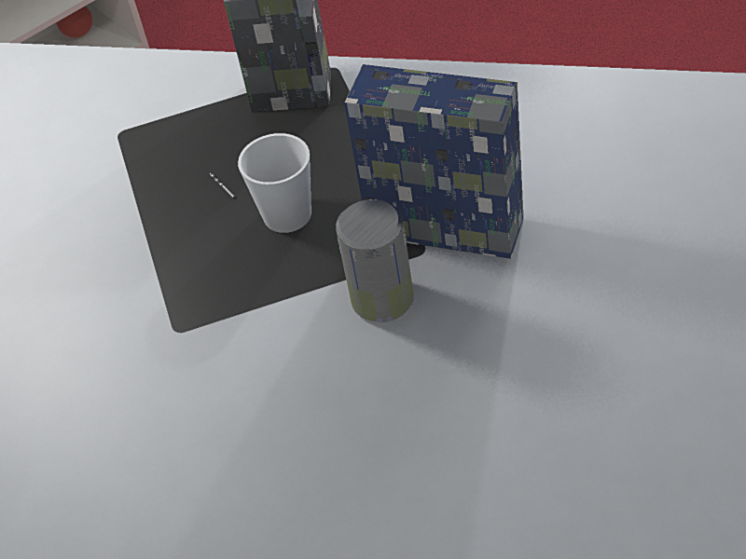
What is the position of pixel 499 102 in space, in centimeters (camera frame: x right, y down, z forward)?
(12.1, -17.0, 127.0)

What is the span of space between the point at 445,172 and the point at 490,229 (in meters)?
0.087

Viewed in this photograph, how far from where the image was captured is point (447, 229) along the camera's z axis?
1395mm

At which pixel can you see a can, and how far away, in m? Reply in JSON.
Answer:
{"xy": [375, 260], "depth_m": 1.287}

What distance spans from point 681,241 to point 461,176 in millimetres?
251

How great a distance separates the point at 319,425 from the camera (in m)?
1.291

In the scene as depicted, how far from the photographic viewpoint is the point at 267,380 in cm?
133.4

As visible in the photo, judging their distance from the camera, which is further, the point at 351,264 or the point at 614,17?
the point at 614,17

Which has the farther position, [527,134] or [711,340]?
[527,134]

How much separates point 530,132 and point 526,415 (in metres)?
0.394

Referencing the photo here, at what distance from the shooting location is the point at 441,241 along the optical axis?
141.2cm

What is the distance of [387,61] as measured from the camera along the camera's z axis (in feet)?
5.360

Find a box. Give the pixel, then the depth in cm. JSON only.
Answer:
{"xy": [440, 156], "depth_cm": 131.2}

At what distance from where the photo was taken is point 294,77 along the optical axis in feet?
5.112

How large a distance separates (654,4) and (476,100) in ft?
6.114

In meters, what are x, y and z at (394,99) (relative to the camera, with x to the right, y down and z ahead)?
(0.021, -0.176, 1.291)

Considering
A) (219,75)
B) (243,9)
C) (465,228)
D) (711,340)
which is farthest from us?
(219,75)

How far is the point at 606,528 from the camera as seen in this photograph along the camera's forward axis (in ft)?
3.873

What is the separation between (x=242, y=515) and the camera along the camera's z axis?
1.234 m
